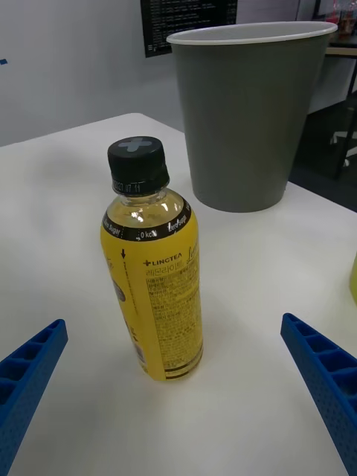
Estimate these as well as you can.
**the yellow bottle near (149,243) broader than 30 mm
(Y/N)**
Y

